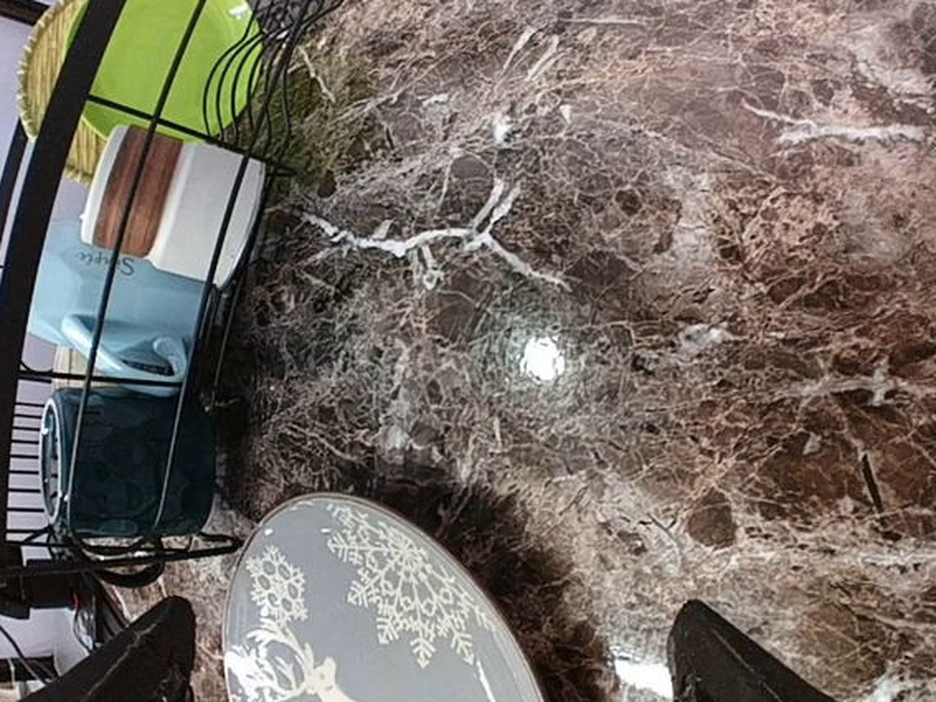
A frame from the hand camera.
From which side should air be blown at the light blue mug @ column 152, row 311 to move it toward the photo's middle, left or right?
left
Relative to the light blue mug @ column 152, row 311, is steering to the left a move away from or toward it?
toward
